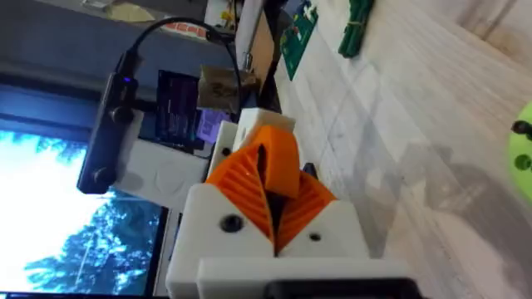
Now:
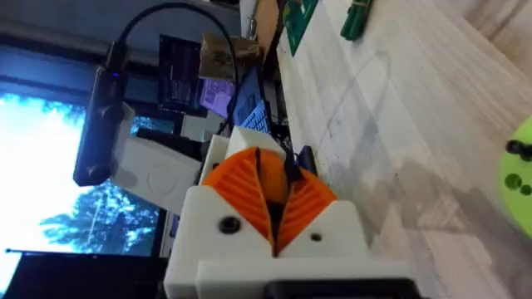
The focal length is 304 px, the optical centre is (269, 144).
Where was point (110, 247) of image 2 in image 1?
[99, 291]
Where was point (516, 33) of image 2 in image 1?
[507, 31]
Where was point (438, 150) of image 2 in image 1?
[443, 147]
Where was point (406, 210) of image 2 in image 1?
[416, 211]
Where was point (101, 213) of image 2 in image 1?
[91, 255]
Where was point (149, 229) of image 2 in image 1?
[140, 271]
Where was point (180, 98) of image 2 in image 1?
[177, 131]
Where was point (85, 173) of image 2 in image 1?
[91, 177]
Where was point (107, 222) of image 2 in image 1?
[97, 264]
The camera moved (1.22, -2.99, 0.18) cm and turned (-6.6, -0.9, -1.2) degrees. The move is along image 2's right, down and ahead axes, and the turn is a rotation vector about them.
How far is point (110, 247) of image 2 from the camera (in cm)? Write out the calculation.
Match in image 1: (99, 291)
Lens distortion: small
Without the rotation = (99, 291) rotated by (6.6, 0.9, 1.2) degrees = (110, 246)
Parallax in y = 246 - 247 = -1 px, too small to triangulate
Depth ≈ 312.4 cm
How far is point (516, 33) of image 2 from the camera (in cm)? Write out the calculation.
Match in image 1: (507, 31)
Lens distortion: small
Without the rotation = (507, 31) rotated by (6.6, 0.9, 1.2) degrees = (530, -7)
Parallax in y = -7 - 33 = -40 px
Pixels from centre = -7 - 144 = -151 px
Depth = (focal length * move down - pixels from centre * move ahead) / parallax = (304 * (-2.99) - (-151) * 0.18) / (-40) = (-908.96 - (-27.18)) / (-40) = -881.78 / (-40) = 22.0 cm
